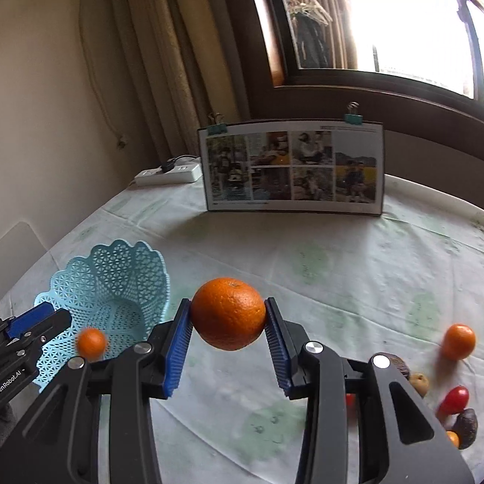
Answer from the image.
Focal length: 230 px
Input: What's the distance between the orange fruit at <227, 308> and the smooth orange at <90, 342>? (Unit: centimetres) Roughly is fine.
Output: 18 centimetres
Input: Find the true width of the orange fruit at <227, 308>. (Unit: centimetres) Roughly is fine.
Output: 4 centimetres
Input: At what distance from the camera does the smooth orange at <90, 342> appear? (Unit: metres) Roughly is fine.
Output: 0.19 metres
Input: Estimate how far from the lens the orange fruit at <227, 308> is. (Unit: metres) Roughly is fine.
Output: 0.10 metres
